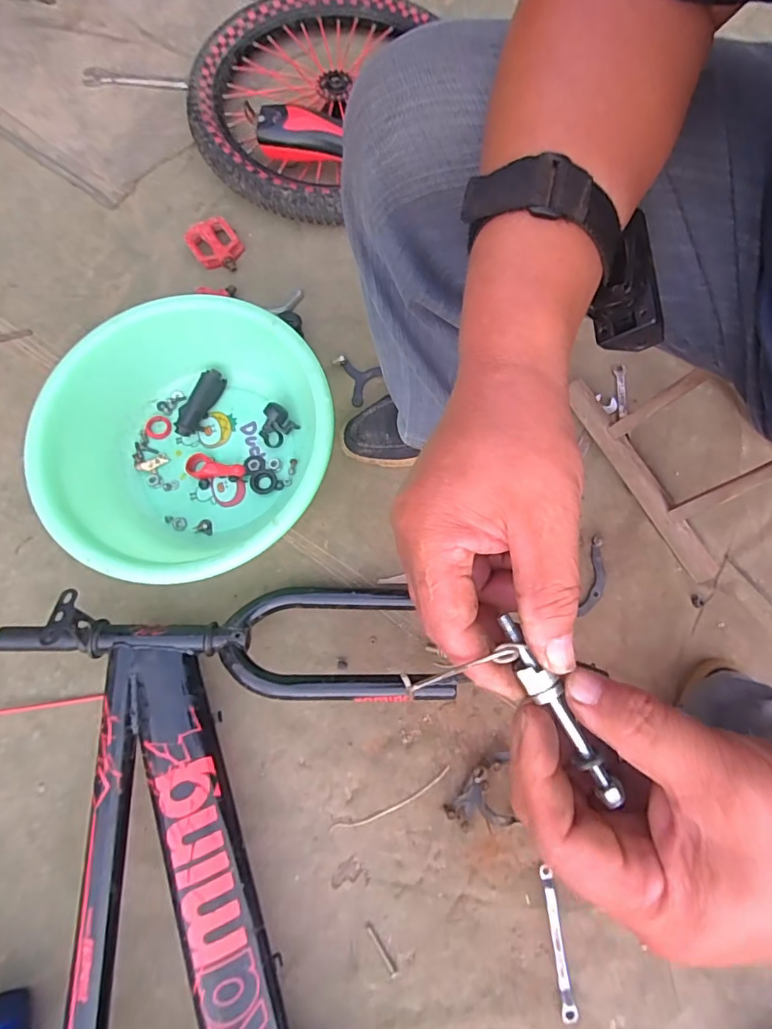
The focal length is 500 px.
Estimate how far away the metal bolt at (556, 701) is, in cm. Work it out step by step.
Opposite edges: (499, 621), (624, 804)
Actual size ≈ 8.7 cm
Size in pixels = √((624 − 499)² + (804 − 621)²) = 222 px
Distance = focal length × actual size ÷ size in pixels = 500 × 8.7 ÷ 222 = 19.6 cm
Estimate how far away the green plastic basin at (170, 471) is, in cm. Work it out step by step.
Opposite edges: (23, 441), (334, 439)
Actual size ≈ 40.7 cm
Size in pixels = √((334 − 23)² + (441 − 439)²) = 311 px
Distance = focal length × actual size ÷ size in pixels = 500 × 40.7 ÷ 311 = 65.4 cm
